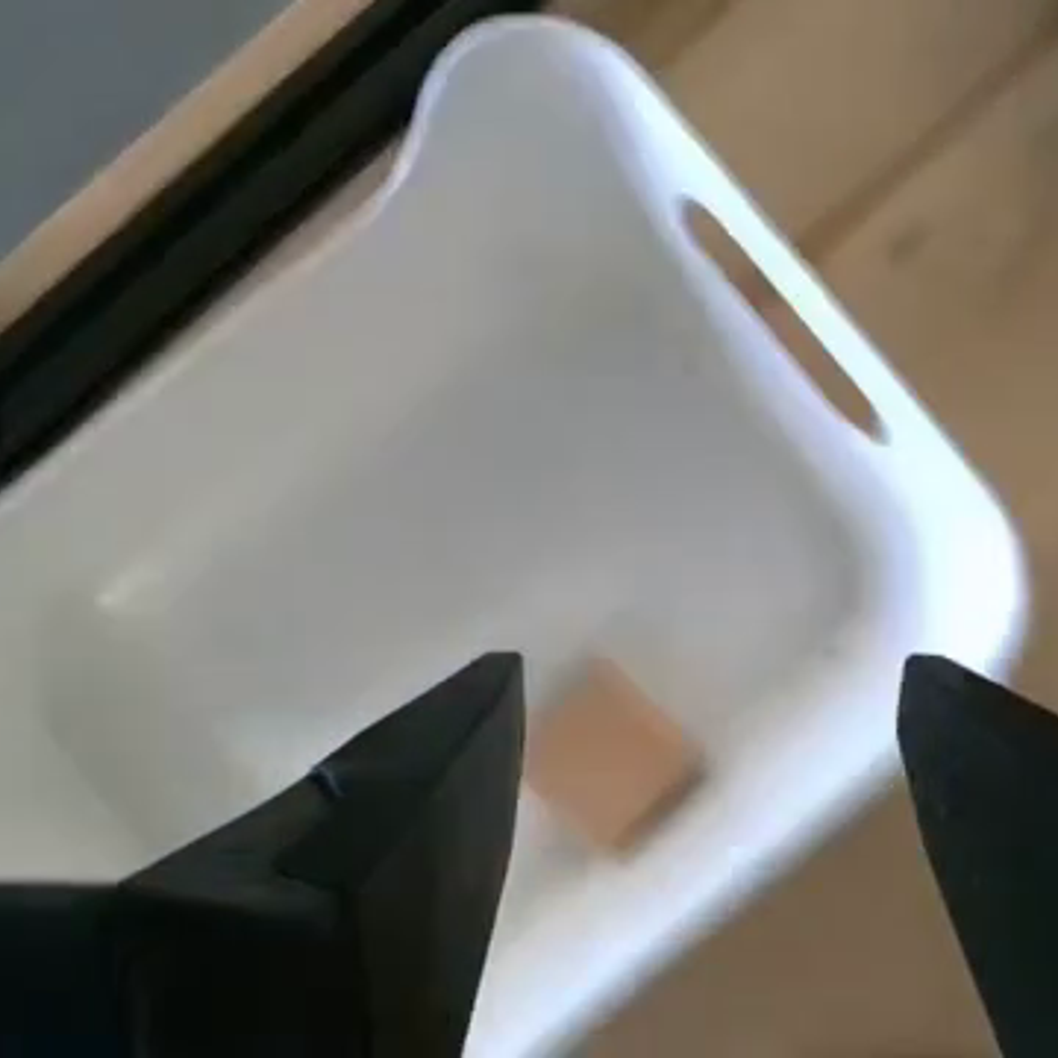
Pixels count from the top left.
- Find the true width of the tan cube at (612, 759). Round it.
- About 0.03 meters
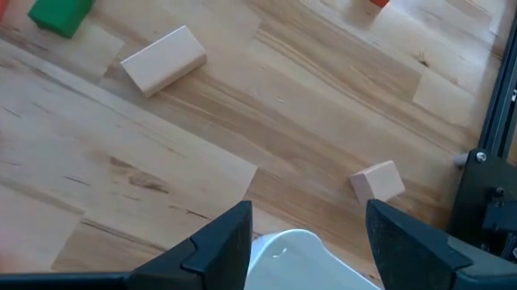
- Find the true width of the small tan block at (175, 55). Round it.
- About 0.03 meters
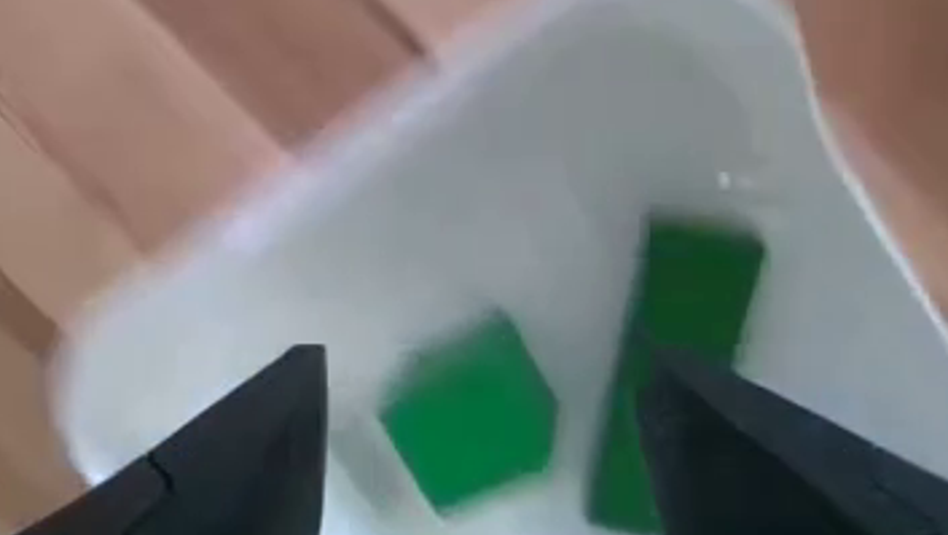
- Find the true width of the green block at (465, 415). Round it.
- About 0.04 meters
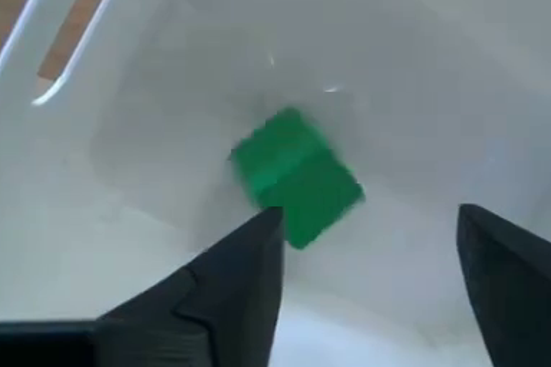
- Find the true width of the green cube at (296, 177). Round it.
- About 0.03 meters
